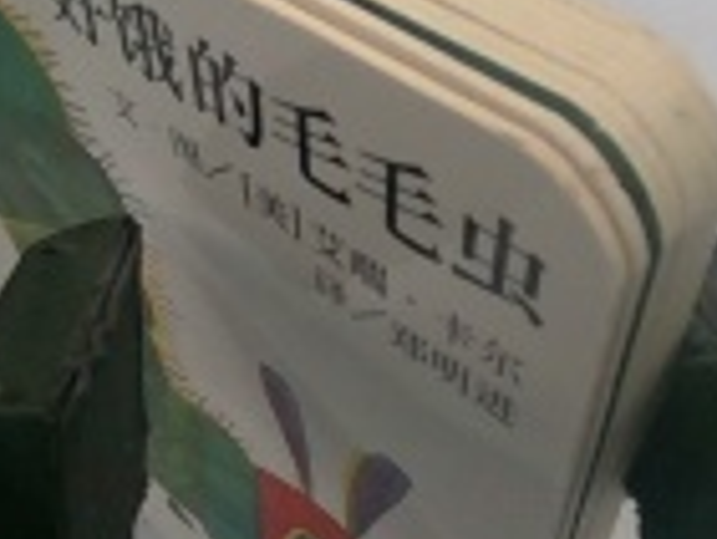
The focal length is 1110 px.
sensor-to-thick board book seen at x=221, y=185 distance: 0.086 metres
the surface at x=221, y=236 depth from viewpoint: 0.091 metres
range to the surface at x=226, y=124: 0.081 metres
the surface at x=561, y=521 z distance from camera: 0.082 metres
the surface at x=572, y=277 distance to camera: 0.065 metres
the surface at x=150, y=277/the surface at x=460, y=363 closer to camera: The surface at x=460, y=363
range the surface at x=561, y=521 to the thick board book seen at x=221, y=185: 0.036 metres
measured depth of the surface at x=165, y=231: 0.098 metres
